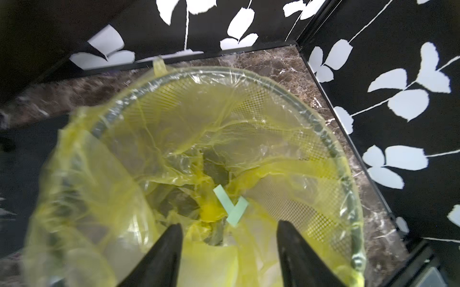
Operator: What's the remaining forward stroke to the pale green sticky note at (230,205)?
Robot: 17.2 cm
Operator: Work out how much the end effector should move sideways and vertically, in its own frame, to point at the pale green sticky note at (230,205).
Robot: right: 0.9 cm and down: 17.0 cm
